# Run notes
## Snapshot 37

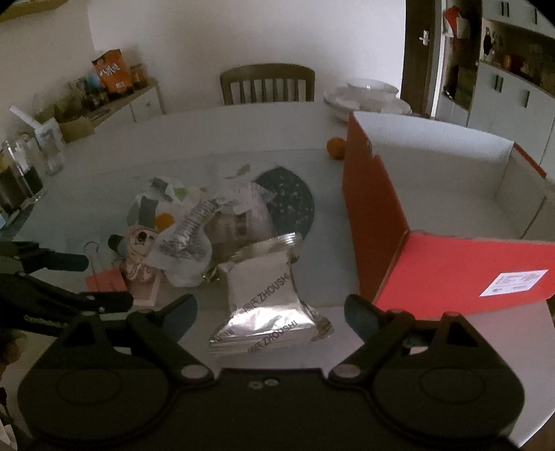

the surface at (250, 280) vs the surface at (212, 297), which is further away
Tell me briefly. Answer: Looks like the surface at (212, 297).
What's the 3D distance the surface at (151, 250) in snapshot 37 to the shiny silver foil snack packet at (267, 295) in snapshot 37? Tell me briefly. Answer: Around 130 millimeters.
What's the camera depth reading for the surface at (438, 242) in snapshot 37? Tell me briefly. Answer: 129 millimeters from the camera.
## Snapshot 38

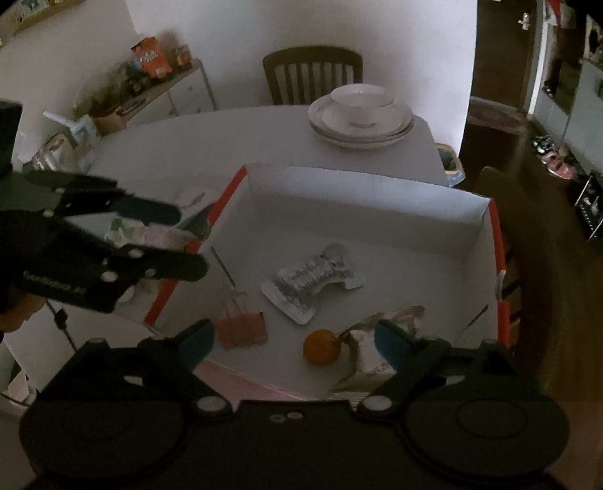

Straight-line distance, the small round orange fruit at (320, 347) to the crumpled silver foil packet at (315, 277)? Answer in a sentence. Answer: I'd say 85 millimeters.
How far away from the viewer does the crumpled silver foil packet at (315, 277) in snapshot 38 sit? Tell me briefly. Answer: Estimated at 324 millimeters.
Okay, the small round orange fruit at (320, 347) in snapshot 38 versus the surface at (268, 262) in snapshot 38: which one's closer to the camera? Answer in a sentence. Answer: I'd say the small round orange fruit at (320, 347) in snapshot 38.
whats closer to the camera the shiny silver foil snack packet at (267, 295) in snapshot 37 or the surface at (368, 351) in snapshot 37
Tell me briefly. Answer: The surface at (368, 351) in snapshot 37, I think.
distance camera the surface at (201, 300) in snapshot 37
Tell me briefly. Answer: 251 millimeters from the camera.
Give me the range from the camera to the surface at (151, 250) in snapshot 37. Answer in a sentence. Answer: It's about 231 millimeters away.
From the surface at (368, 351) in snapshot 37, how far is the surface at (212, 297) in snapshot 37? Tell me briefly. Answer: approx 213 millimeters
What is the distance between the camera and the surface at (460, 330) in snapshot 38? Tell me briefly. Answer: Around 274 millimeters.
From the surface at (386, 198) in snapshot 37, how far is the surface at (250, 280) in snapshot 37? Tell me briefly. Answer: Approximately 115 millimeters.
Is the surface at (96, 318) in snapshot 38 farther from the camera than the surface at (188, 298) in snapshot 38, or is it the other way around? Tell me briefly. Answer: The surface at (96, 318) in snapshot 38.
